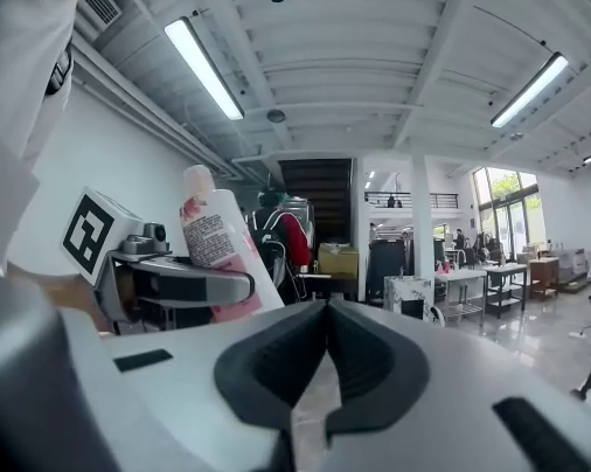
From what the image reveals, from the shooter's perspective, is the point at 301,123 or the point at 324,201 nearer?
the point at 301,123

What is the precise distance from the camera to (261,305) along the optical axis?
0.569 ft

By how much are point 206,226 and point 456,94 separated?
269.9cm

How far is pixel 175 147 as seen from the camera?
2419 mm

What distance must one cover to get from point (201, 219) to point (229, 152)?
3525mm

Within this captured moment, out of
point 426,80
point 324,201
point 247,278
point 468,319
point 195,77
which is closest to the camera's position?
point 247,278

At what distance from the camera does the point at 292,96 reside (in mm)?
1766

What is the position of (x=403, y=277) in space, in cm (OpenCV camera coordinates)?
(143.9, 60.2, 210.5)

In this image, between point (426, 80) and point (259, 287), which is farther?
point (426, 80)

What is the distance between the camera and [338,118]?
6.814 feet

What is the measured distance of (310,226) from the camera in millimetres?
2893

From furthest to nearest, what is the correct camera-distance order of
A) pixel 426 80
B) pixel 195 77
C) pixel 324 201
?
pixel 324 201 → pixel 195 77 → pixel 426 80

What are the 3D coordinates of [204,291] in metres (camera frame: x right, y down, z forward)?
(-0.078, 0.048, 0.147)

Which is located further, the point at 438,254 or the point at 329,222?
the point at 329,222

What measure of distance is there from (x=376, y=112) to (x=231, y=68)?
185.5 centimetres

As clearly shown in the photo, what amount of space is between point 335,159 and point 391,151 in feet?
3.393

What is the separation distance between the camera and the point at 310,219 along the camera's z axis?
2910mm

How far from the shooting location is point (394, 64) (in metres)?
1.084

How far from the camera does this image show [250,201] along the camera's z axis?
4.353 metres

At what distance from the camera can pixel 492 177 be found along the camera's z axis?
2.875 m

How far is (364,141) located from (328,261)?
1.955m

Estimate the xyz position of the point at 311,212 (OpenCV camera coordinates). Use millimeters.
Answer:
(264, -407, 2985)

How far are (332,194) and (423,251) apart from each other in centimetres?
219.1
